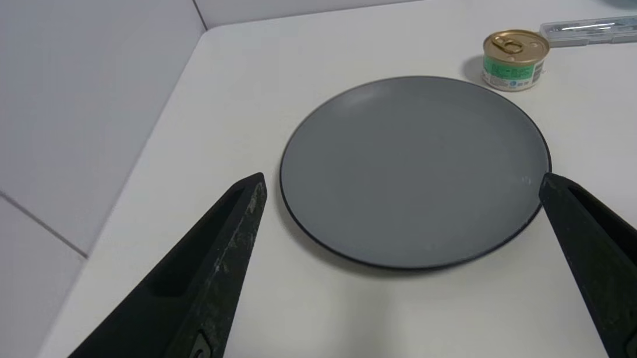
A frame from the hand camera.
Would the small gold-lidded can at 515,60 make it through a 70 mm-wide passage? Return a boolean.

True

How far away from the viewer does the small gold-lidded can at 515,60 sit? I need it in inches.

14.5 in

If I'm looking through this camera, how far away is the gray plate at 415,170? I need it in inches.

12.9 in

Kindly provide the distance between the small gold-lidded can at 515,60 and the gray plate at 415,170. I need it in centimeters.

15.7 cm

